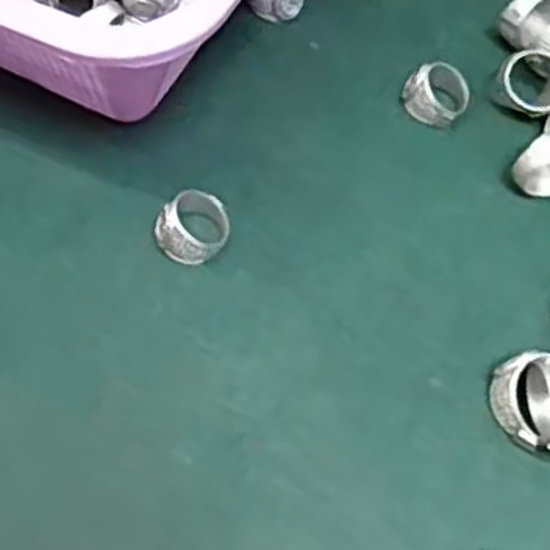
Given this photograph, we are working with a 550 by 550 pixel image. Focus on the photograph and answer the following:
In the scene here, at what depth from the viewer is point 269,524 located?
0.295 m

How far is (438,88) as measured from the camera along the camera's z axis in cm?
37.2

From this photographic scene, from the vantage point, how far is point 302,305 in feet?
1.089

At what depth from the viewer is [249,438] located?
307mm

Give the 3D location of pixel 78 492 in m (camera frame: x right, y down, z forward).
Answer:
(-0.060, 0.065, 0.291)

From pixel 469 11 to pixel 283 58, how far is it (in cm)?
8.7

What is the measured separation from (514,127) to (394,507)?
0.160 m

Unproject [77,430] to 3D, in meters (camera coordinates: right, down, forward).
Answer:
(-0.063, 0.048, 0.301)

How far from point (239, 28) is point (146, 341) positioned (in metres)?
0.150

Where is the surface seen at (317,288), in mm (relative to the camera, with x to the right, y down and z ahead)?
(15, 4, 336)

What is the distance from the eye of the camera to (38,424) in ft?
0.987

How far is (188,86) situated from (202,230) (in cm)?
7.5

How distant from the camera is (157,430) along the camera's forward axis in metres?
0.303

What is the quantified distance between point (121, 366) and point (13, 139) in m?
0.110

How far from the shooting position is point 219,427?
1.008ft

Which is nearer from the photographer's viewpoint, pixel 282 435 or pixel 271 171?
pixel 282 435

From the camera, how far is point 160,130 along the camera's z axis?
1.191 feet

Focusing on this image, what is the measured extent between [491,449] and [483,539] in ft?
0.092

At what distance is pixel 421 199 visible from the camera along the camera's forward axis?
35.9 centimetres

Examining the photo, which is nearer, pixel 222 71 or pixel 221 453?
pixel 221 453
